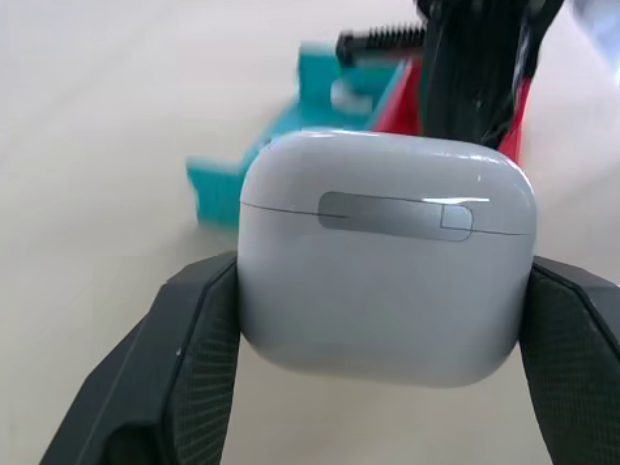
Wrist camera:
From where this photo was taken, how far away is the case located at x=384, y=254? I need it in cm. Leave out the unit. 8.7
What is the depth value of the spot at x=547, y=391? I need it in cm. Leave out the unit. 8.1
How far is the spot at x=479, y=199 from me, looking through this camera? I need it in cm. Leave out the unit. 8.6
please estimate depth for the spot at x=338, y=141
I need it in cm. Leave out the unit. 9.0
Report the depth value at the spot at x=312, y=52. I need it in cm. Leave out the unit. 37.0
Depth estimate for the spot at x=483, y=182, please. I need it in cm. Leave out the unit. 8.6
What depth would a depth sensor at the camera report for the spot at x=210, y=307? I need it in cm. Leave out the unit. 8.0
